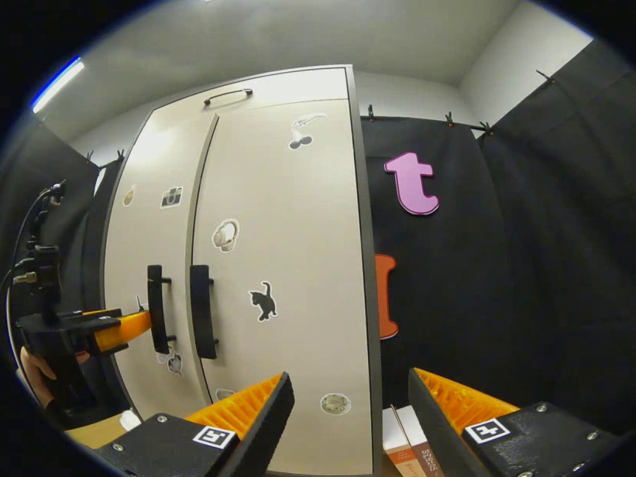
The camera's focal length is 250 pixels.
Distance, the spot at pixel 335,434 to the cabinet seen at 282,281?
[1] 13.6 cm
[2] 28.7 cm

2

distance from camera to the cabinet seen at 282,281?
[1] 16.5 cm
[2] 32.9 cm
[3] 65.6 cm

2

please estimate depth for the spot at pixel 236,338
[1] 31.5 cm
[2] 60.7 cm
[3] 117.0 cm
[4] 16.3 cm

1

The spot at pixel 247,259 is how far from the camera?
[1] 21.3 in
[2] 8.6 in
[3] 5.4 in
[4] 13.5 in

4

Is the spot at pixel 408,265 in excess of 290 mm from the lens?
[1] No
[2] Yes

2

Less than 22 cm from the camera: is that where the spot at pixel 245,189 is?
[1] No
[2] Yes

1

